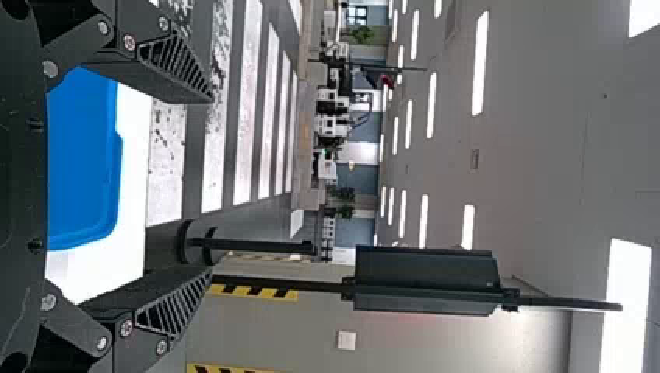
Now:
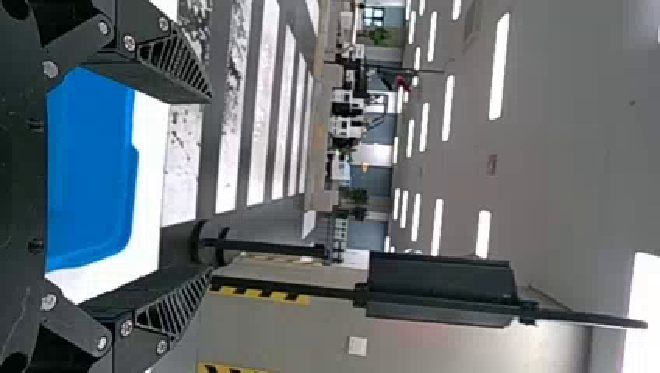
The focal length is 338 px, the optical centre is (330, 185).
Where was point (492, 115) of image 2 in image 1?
[474, 111]
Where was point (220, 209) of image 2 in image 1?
[206, 208]
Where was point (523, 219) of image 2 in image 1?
[506, 212]
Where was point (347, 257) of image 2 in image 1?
[336, 255]
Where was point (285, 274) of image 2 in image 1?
[274, 272]
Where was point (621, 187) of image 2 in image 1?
[596, 177]
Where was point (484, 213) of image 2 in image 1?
[469, 207]
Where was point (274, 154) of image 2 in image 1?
[260, 153]
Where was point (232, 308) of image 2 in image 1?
[221, 307]
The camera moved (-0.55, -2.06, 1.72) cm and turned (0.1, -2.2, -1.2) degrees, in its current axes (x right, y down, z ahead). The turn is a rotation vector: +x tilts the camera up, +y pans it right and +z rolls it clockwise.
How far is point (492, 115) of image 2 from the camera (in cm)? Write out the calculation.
In image 1: (474, 111)
Lens distortion: small
Without the rotation = (474, 111) rotated by (-0.1, 2.2, 1.2) degrees = (491, 114)
Parallax in x = 491 - 492 = -1 px, too small to triangulate
Depth ~ 427.7 cm
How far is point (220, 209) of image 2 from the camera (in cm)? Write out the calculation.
In image 1: (206, 208)
Lens distortion: small
Without the rotation = (206, 208) rotated by (-0.1, 2.2, 1.2) degrees = (220, 206)
Parallax in y = 206 - 209 = -3 px, too small to triangulate
Depth ~ 270.4 cm
